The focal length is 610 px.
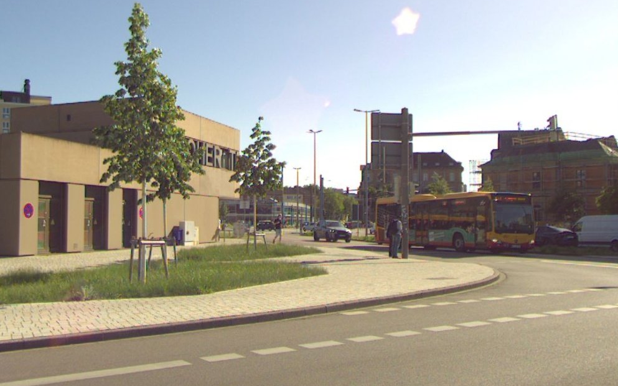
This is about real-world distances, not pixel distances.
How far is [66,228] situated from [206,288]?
49.1 ft

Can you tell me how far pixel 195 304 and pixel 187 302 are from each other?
0.94 ft

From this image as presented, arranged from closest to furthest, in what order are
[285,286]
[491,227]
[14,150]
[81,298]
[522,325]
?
[522,325] < [81,298] < [285,286] < [14,150] < [491,227]

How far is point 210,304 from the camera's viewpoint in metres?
9.74

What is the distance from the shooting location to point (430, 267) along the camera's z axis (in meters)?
18.2

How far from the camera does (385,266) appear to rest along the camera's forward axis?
61.3 ft

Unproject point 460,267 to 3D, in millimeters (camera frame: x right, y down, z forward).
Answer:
(4189, 2038, 18219)

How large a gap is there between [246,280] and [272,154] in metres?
12.7

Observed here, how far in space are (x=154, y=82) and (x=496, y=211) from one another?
24213mm

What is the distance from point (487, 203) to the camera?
31.2 meters

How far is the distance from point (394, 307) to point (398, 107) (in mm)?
17862

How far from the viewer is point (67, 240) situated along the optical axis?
967 inches

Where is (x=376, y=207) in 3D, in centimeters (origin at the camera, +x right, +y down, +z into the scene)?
(438, 95, 4261)

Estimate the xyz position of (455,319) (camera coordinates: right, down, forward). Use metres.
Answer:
(2.04, 1.73, 9.17)

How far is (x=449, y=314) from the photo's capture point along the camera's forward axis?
9.57 metres

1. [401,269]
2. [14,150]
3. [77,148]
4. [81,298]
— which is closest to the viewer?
[81,298]

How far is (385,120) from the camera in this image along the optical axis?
90.0 ft

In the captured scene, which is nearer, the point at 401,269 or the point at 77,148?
the point at 401,269

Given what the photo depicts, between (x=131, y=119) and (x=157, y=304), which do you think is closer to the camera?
(x=157, y=304)

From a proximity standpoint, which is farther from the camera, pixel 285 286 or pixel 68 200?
pixel 68 200

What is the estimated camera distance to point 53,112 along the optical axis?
3211 centimetres

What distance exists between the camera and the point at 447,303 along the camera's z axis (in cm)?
1074

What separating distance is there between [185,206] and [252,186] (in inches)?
421
